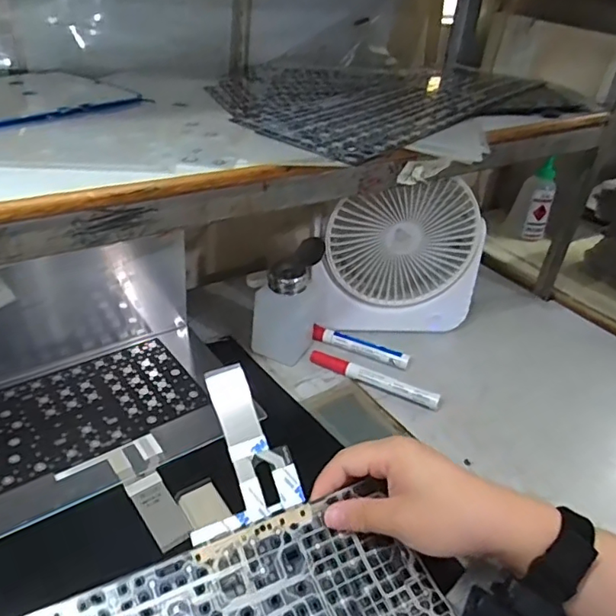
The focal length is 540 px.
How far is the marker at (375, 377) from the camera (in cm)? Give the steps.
Edge pixels: (309, 355), (439, 403)
Physical span parallel to the image plane: about 14.1 cm
Span in pixels = sqrt((439 - 309)^2 + (403 - 355)^2) = 139 px
Distance = focal length * physical span / span in pixels = 540 * 14.1 / 139 = 54.8 cm
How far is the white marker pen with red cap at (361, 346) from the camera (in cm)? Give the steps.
Edge pixels: (312, 331), (408, 363)
Physical span parallel to the image plane: about 11.1 cm
Span in pixels = sqrt((408 - 312)^2 + (363 - 331)^2) = 101 px
Distance = focal length * physical span / span in pixels = 540 * 11.1 / 101 = 59.3 cm
